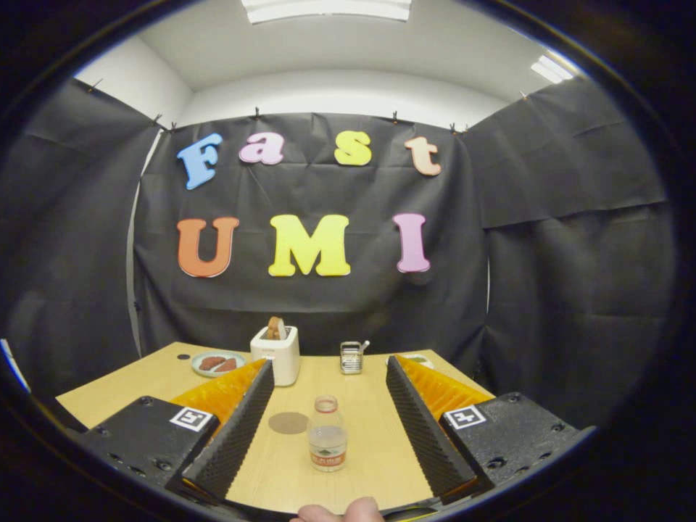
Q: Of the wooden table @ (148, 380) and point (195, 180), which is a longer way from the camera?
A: Of the two, the wooden table @ (148, 380) and point (195, 180), the farther is point (195, 180).
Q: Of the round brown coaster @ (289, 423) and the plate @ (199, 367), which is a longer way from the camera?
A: Of the two, the round brown coaster @ (289, 423) and the plate @ (199, 367), the farther is the plate.
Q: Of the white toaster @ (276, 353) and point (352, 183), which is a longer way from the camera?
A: Of the two, the white toaster @ (276, 353) and point (352, 183), the farther is point (352, 183).
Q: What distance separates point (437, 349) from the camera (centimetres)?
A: Point (437, 349) lies at roughly 97.8 cm from the camera.
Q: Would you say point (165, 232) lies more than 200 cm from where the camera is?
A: No.
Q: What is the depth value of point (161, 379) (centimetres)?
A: Seen from the camera, point (161, 379) lies at a depth of 48.2 cm.
